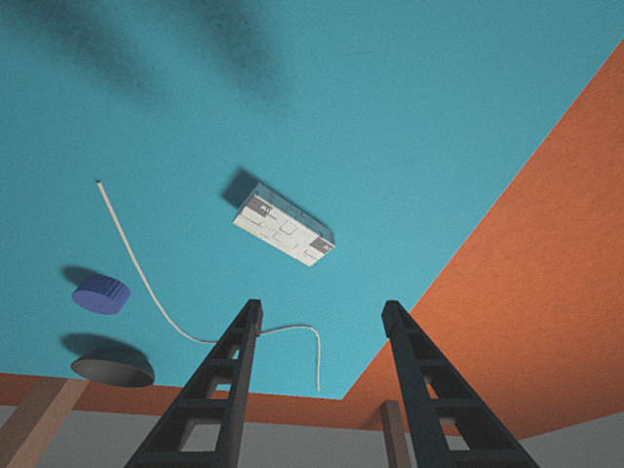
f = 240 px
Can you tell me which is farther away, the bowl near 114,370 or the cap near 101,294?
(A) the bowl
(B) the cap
A
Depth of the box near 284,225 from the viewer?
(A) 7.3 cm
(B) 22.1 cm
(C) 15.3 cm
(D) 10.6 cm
B
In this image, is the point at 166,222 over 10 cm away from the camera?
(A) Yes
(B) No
A
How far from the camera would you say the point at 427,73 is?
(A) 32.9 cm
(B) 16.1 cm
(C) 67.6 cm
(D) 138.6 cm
B
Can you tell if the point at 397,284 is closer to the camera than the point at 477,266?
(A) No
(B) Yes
B
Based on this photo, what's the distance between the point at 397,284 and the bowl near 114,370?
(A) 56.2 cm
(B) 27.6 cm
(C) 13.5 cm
A
